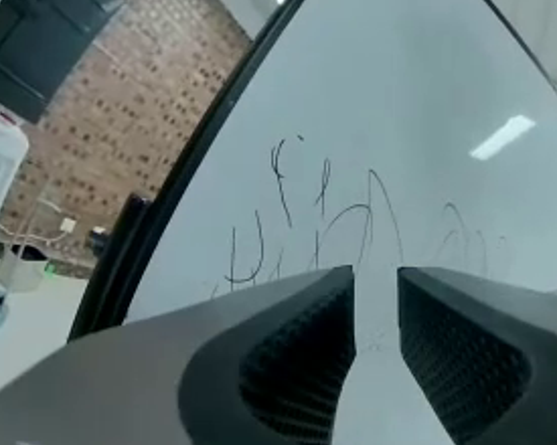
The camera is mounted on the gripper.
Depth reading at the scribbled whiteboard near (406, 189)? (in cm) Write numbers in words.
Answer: Thirty-seven centimetres.
